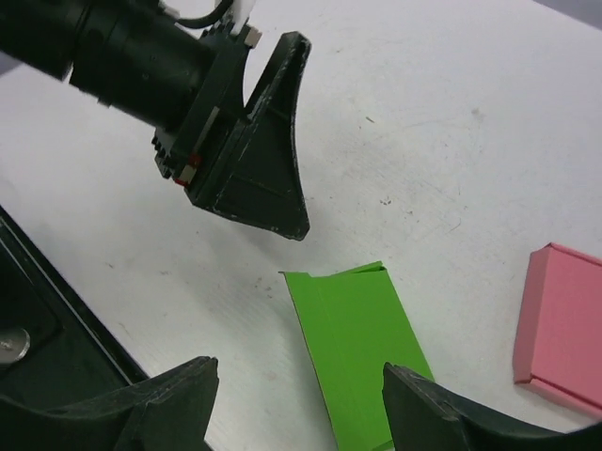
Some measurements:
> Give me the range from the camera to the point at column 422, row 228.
Roughly 14 inches.
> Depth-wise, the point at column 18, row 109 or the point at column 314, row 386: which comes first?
The point at column 314, row 386.
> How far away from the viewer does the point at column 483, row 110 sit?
Roughly 17 inches.
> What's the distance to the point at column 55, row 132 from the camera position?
Roughly 16 inches.
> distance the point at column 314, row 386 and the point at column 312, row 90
Roughly 13 inches.
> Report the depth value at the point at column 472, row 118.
Roughly 17 inches.
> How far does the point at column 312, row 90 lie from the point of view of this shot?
Roughly 17 inches.
